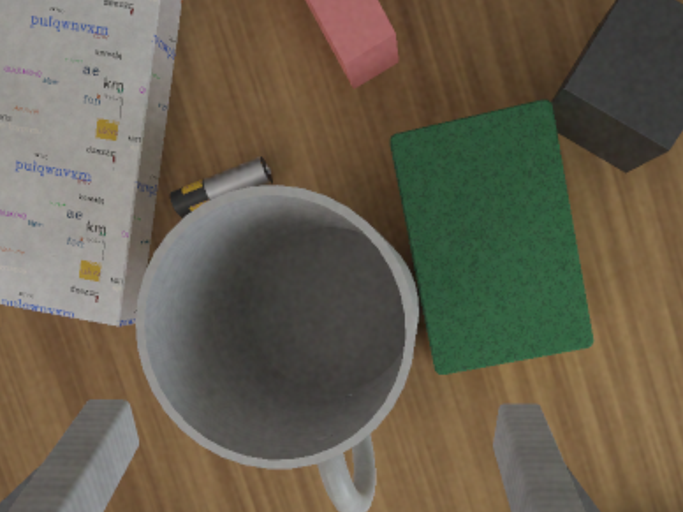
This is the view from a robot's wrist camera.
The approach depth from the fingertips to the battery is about eighteen centimetres.
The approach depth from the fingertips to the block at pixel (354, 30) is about nineteen centimetres.
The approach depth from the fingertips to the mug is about sixteen centimetres.
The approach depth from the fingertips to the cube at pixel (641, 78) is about fifteen centimetres.
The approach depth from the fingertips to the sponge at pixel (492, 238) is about fifteen centimetres.
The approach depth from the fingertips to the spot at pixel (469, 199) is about fifteen centimetres.
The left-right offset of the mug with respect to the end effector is four centimetres to the left.
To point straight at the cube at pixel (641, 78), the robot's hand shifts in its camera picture up.
